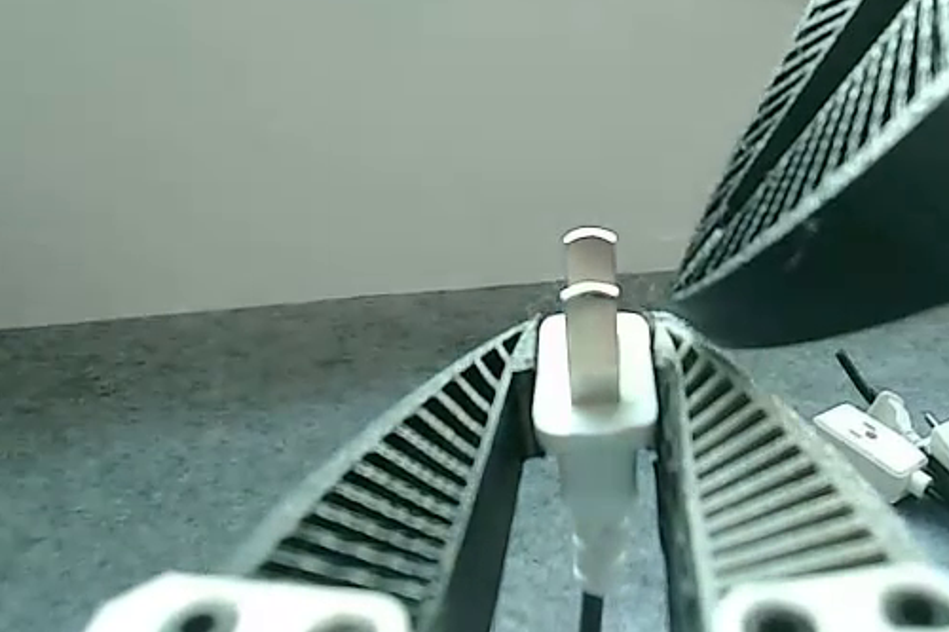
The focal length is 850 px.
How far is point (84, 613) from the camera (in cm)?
27.0
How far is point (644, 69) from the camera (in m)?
0.546
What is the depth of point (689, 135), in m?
0.579
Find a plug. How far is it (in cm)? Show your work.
Position in the image: (593, 393)
Edges: (532, 411), (657, 411)
Size in pixels = 657 - 532 = 125 px
Actual size ≈ 1.6 cm
Distance from the camera = focal length * actual size / size in pixels = 850 * 1.6 / 125 = 10.9 cm
